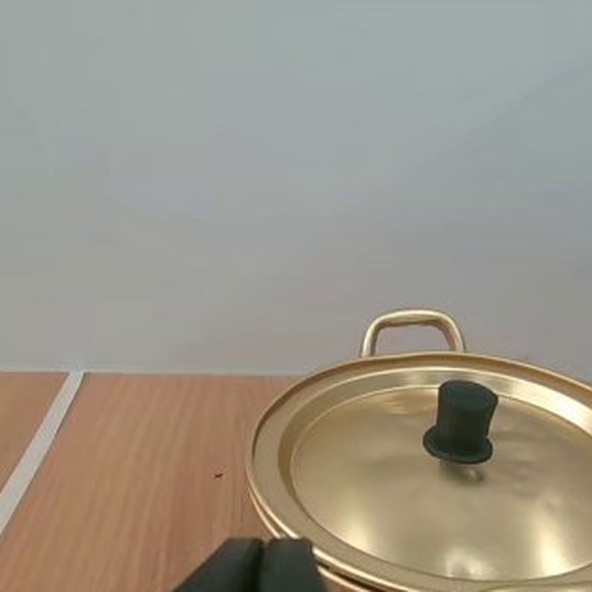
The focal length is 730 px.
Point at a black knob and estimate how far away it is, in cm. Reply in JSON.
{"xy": [455, 438], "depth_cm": 27.9}
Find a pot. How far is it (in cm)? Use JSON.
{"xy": [485, 504], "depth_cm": 25.9}
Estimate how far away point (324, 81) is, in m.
0.406
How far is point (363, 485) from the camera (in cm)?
27.1
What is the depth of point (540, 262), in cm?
46.6
